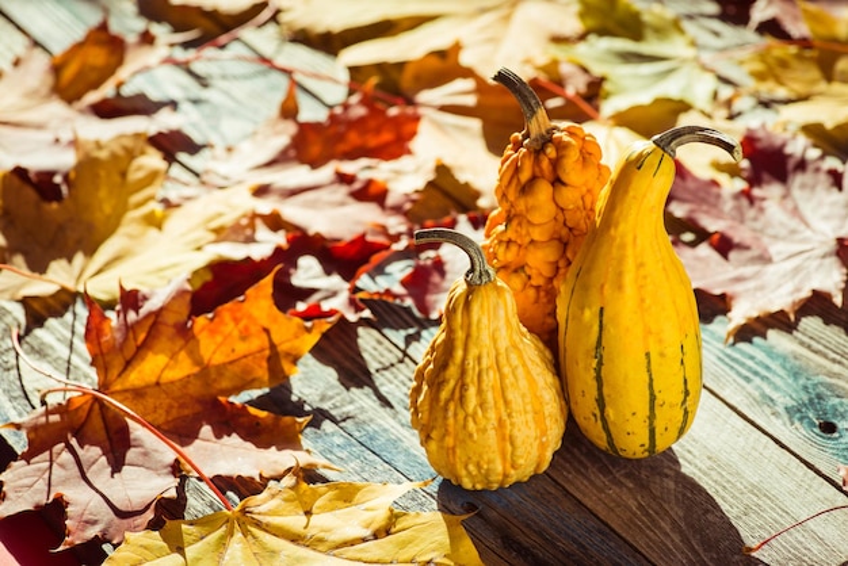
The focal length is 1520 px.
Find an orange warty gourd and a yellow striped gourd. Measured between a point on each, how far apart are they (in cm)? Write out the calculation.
Orange warty gourd: at (542, 207), depth ≈ 72.0 cm
Yellow striped gourd: at (633, 310), depth ≈ 69.6 cm
Gap across the image ≈ 6.3 cm
Depth gap = 72.0 − 69.6 = 2.4 cm
Distance = √(gap across the image² + depth gap²) = √(6.3² + 2.4²) = 6.7 cm
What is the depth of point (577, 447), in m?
0.779
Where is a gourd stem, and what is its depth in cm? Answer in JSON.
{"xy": [696, 136], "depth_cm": 67.2}
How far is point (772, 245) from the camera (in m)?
0.867
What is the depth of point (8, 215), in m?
0.912
